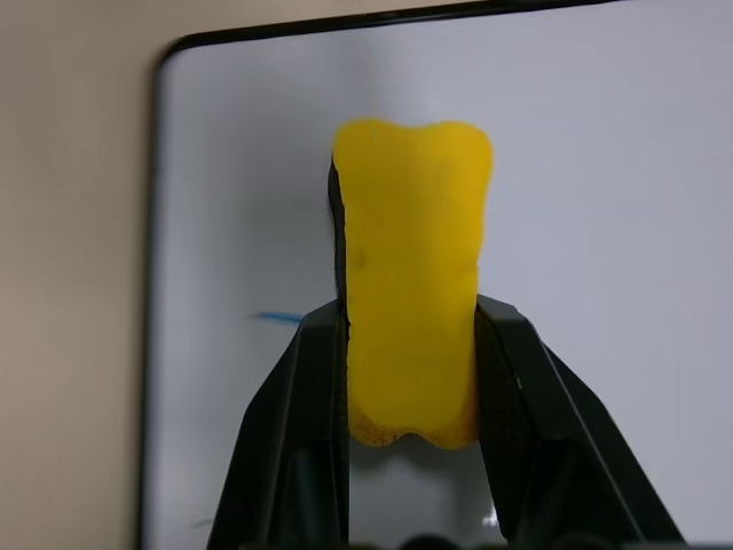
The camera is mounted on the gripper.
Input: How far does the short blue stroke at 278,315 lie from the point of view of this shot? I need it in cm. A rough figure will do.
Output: 11 centimeters
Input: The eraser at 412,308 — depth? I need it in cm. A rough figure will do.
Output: 9 centimeters
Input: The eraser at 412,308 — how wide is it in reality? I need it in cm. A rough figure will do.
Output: 3 centimeters
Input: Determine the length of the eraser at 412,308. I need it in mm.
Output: 61 millimeters
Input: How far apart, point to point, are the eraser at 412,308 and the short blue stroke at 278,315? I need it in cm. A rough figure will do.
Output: 4 centimeters
